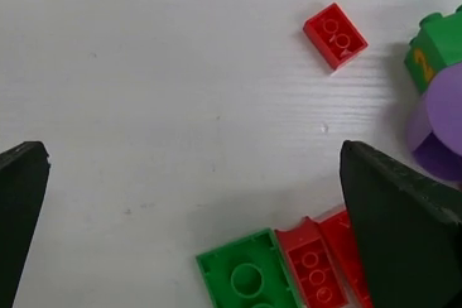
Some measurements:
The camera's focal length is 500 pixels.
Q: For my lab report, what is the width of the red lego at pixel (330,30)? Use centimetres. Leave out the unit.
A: 1.9
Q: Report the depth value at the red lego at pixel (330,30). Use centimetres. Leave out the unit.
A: 21.5
